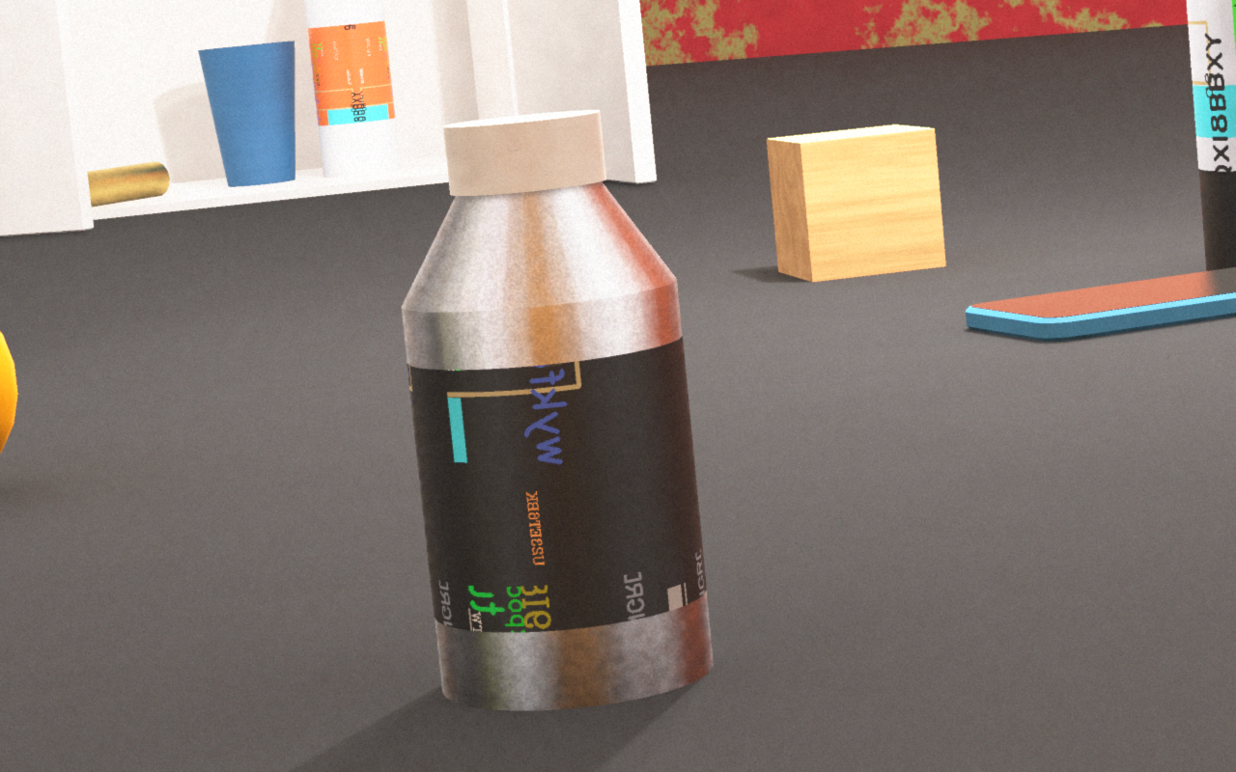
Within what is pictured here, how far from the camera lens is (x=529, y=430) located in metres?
0.561

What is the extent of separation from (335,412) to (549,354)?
0.468 m

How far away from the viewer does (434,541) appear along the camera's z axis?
57.9 cm

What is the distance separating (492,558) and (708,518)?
0.190m

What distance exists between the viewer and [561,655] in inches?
22.28

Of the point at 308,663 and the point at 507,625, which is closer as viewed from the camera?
the point at 507,625

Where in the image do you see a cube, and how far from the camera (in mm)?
(856, 202), 1286 mm

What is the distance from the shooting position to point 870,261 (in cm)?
129.0

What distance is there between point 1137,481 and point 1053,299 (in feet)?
1.077

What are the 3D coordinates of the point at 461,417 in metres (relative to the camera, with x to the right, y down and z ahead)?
(-0.029, 0.006, 0.565)

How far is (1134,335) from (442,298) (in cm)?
49.4

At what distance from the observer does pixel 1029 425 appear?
848mm

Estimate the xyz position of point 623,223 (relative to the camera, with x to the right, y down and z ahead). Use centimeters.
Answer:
(0.1, -3.1, 57.5)

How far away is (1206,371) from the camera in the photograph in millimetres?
918

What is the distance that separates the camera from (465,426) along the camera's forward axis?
0.565 m

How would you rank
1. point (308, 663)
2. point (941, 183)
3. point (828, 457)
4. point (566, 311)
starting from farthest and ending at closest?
point (941, 183) → point (828, 457) → point (308, 663) → point (566, 311)

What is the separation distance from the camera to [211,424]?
1.020 meters
